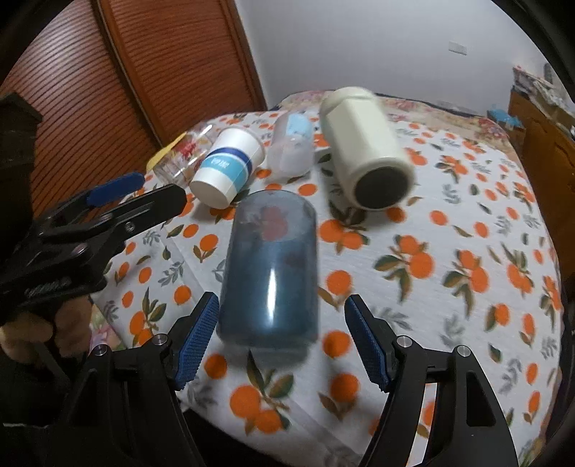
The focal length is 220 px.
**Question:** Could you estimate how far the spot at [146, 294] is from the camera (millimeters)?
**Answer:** 201 mm

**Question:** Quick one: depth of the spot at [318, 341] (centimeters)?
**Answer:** 14.6 cm

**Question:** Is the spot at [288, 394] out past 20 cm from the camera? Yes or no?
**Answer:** no

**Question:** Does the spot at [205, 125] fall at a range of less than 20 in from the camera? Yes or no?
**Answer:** yes

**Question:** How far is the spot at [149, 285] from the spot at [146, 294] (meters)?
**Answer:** 0.011 m

